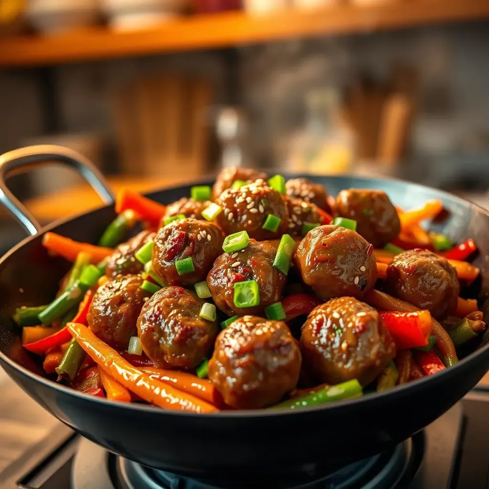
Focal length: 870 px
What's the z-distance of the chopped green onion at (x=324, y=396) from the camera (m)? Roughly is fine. 0.35 meters.
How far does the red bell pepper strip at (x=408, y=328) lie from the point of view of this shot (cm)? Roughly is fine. 37 centimeters.
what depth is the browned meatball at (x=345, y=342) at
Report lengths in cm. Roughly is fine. 35 centimeters.
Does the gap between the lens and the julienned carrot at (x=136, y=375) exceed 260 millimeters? Yes.
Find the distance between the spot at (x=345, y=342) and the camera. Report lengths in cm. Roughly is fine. 35 centimeters.
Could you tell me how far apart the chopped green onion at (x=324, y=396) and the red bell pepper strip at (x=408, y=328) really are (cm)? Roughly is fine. 5 centimeters.
